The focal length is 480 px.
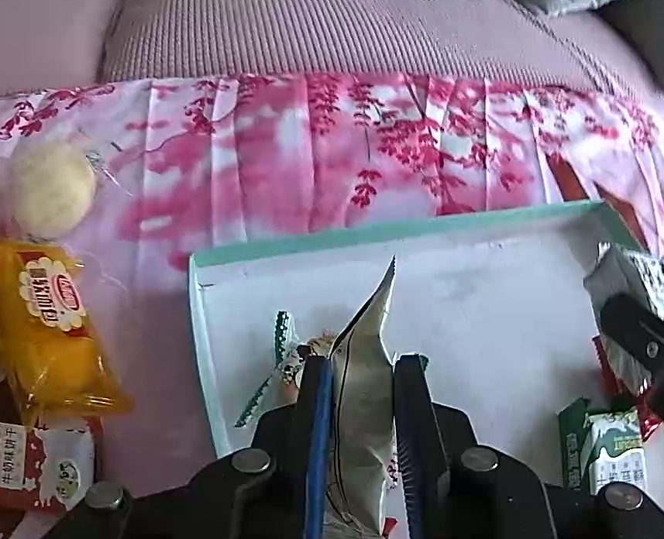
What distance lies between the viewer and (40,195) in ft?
0.770

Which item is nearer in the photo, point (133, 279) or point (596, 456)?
point (596, 456)

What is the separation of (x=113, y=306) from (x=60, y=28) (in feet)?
1.255

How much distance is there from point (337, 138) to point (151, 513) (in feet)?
0.983

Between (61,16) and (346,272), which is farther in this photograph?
(61,16)

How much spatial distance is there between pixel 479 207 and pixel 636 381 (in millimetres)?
192

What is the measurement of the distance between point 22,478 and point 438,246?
10.30 inches

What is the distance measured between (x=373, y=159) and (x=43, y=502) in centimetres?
29.0

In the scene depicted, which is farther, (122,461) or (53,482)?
(122,461)

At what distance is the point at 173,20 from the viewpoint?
420 millimetres

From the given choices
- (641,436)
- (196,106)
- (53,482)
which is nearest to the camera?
(53,482)

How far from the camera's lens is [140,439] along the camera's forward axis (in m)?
0.206

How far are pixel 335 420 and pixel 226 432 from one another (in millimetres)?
114

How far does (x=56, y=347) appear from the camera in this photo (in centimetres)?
18.1

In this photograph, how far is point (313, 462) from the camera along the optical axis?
0.085 m

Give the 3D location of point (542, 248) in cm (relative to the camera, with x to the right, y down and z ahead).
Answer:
(14.6, -1.3, 30.8)

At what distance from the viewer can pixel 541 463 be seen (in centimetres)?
22.2

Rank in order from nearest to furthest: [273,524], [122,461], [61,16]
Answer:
[273,524] → [122,461] → [61,16]

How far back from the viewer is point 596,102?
0.443 metres

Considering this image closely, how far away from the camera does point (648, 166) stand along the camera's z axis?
40.0cm

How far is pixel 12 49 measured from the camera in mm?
377

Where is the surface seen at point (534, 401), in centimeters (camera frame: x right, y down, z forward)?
(11.2, 7.5, 24.3)

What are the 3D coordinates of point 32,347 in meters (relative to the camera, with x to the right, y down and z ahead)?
(-0.130, 0.035, 0.175)
